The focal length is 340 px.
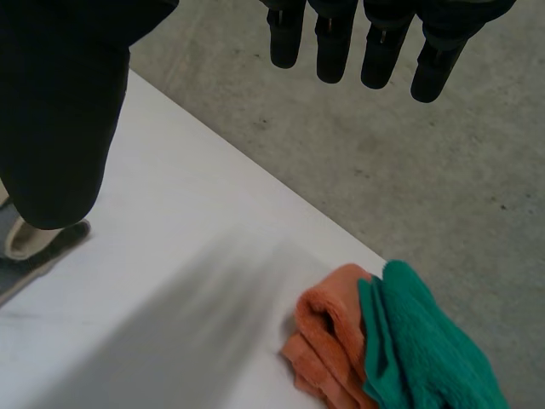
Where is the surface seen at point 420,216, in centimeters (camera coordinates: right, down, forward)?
(28.8, 2.9, 63.9)

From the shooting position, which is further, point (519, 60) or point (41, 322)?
point (519, 60)

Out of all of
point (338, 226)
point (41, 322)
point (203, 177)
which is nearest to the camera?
point (41, 322)

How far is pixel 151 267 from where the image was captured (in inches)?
11.97

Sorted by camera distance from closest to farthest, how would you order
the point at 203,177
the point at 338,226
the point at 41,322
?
the point at 41,322 < the point at 203,177 < the point at 338,226

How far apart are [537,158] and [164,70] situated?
0.704 meters

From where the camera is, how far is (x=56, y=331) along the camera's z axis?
22.3cm

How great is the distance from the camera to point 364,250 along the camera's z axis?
2.141 feet

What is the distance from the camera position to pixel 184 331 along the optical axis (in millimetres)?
276

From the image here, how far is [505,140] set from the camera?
564 mm

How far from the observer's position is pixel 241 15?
0.613 metres

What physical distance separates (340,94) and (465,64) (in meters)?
0.207

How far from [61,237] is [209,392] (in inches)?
6.74

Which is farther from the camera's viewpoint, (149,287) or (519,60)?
(519,60)

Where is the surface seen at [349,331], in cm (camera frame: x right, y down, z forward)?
(6.7, 11.0, 28.2)

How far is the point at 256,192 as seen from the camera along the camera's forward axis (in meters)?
0.565

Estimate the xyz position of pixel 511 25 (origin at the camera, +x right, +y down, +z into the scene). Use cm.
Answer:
(37.8, -27.6, 52.0)

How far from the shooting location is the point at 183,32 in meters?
0.650

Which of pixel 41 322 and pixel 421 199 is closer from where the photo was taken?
pixel 41 322

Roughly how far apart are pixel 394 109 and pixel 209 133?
0.346m

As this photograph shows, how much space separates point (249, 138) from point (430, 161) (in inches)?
13.49

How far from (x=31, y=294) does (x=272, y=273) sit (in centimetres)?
24.4

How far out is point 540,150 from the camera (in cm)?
55.4
